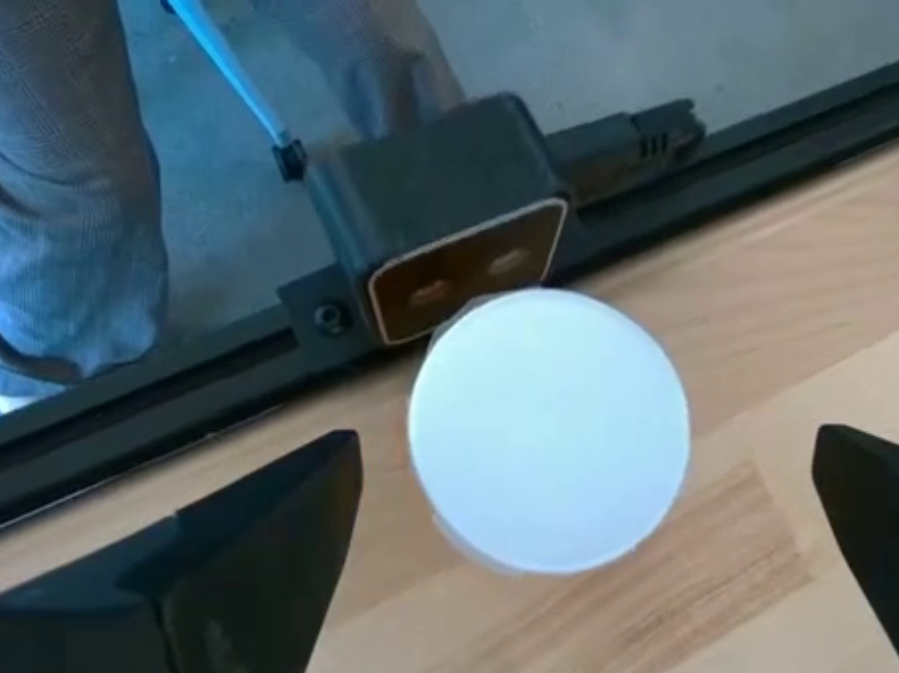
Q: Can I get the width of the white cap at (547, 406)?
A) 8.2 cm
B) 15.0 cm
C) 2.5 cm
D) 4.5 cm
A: D
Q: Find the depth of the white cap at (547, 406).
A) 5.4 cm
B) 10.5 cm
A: B
